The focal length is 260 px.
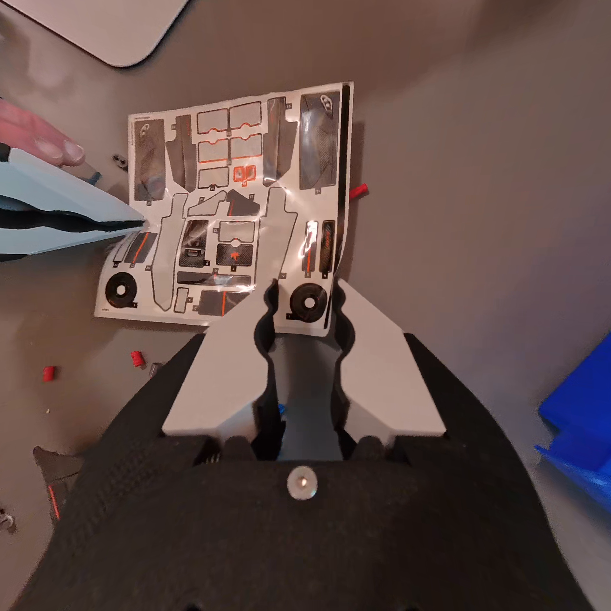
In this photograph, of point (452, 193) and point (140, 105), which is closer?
point (452, 193)

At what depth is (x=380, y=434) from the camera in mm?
64

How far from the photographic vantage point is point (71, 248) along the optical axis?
194 millimetres

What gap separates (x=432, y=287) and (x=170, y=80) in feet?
0.802

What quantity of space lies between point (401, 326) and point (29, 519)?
0.276 metres

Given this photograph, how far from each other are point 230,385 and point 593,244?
0.194 meters

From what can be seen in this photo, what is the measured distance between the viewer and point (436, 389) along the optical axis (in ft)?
0.239

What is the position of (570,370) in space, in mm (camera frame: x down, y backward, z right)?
(33, -132, 136)

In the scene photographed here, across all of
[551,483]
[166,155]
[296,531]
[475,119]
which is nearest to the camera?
[296,531]

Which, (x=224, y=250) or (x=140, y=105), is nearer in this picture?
(x=224, y=250)

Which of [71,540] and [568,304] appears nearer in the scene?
[71,540]

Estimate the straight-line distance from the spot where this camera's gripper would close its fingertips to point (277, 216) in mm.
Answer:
45

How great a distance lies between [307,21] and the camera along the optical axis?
181 mm

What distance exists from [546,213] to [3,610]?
416mm

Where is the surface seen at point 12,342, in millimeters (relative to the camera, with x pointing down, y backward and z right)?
(28, -192, -220)

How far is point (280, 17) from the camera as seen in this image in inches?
7.30

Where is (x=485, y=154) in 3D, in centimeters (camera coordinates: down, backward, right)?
(-8.9, -15.1, 10.6)

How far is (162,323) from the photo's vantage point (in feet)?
0.570

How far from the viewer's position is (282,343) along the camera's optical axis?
15.9 centimetres

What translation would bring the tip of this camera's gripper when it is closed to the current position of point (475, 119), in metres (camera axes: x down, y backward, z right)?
(-0.097, -0.002, 0.102)

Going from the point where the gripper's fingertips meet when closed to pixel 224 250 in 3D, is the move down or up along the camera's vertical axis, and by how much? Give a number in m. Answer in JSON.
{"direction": "up", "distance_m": 0.020}

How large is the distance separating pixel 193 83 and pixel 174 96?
0.017 meters

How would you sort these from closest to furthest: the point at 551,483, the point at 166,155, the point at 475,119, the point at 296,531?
1. the point at 296,531
2. the point at 551,483
3. the point at 475,119
4. the point at 166,155

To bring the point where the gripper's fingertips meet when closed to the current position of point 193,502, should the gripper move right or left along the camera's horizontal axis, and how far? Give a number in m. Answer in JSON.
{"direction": "left", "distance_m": 0.021}

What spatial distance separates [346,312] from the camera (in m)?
0.104

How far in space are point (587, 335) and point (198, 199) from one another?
9.36 inches

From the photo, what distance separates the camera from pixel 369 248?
0.514 feet
